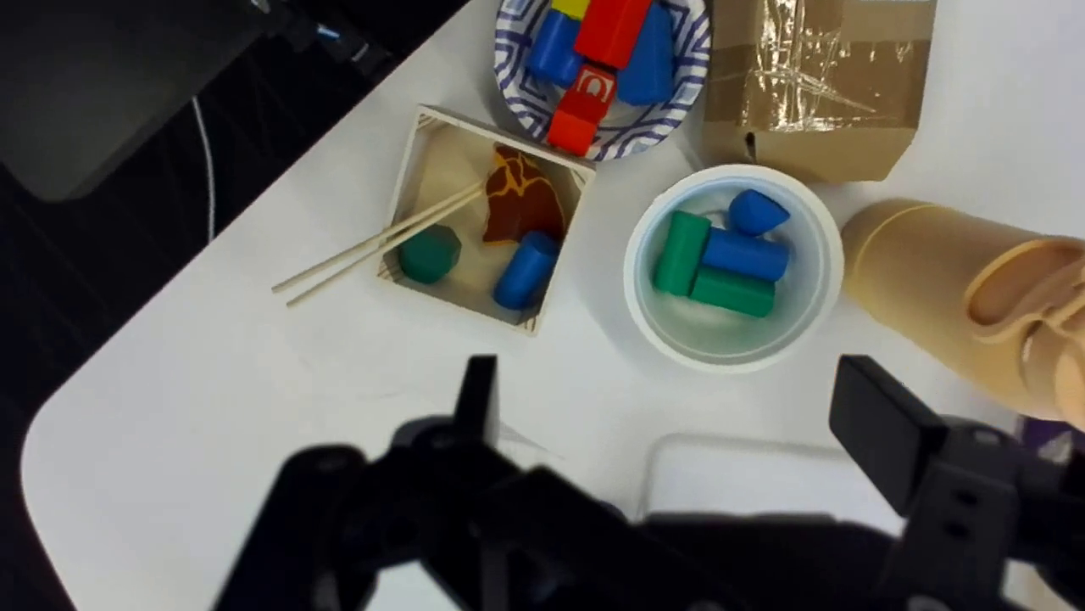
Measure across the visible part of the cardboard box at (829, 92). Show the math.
Real size ≈ 14.0 cm
Endpoints: (709, 92), (923, 92)
Size in pixels = 923 − 709 = 214 px
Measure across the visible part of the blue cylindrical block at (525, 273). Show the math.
Real size ≈ 6.8 cm
Endpoints: (505, 308), (548, 236)
Size in pixels = √((548 − 505)² + (308 − 236)²) = 84 px
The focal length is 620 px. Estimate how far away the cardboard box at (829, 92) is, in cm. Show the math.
Depth = focal length × real size / size in pixels = 620 × 14.0 / 214 = 40.6 cm
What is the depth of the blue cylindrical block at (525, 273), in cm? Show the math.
Depth = focal length × real size / size in pixels = 620 × 6.8 / 84 = 50.2 cm
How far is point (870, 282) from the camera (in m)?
0.450
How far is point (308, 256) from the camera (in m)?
0.522
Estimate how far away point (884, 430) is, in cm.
13.5
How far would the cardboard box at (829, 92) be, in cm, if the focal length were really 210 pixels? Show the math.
Depth = focal length × real size / size in pixels = 210 × 14.0 / 214 = 13.7 cm
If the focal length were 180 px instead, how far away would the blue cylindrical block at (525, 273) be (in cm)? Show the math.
Depth = focal length × real size / size in pixels = 180 × 6.8 / 84 = 14.6 cm
